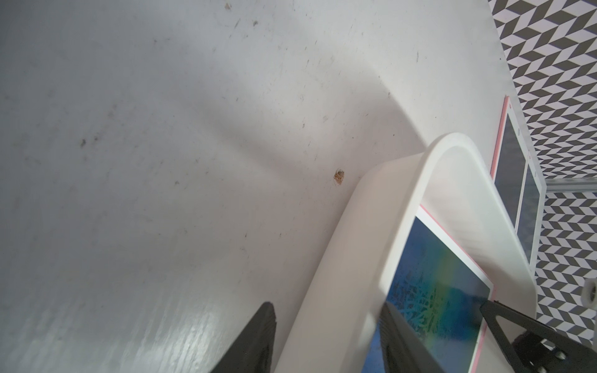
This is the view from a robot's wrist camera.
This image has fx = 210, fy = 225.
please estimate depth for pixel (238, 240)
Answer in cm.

About 12.3 cm

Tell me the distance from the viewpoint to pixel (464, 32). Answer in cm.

About 29.5 cm

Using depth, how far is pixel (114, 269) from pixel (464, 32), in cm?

About 44.3 cm

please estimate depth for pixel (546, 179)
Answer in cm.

About 63.0 cm

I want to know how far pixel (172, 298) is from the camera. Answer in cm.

About 10.6 cm

